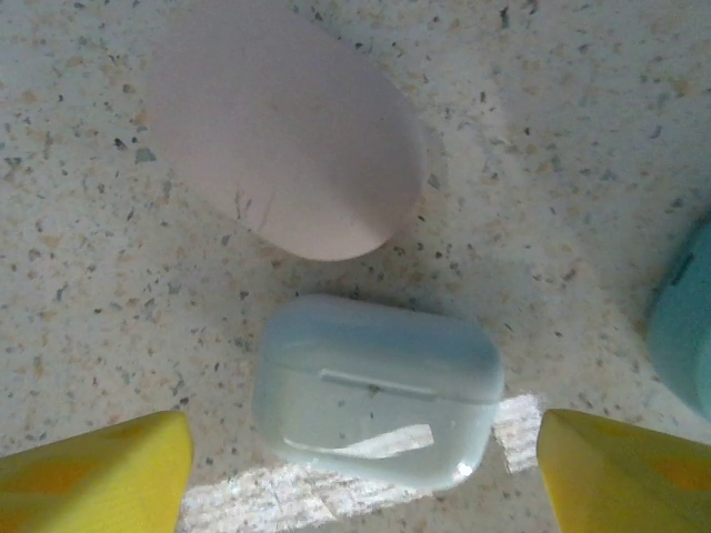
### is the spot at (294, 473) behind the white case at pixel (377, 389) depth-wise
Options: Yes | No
Yes

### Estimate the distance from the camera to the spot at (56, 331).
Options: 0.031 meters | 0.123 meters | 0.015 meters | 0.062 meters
0.123 meters

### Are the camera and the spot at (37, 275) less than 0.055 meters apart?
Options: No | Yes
No

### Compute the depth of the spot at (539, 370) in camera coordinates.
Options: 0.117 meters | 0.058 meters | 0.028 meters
0.117 meters

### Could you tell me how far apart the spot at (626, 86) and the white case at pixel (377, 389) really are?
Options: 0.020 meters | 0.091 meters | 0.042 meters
0.091 meters

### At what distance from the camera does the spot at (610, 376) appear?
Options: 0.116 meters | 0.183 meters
0.116 meters

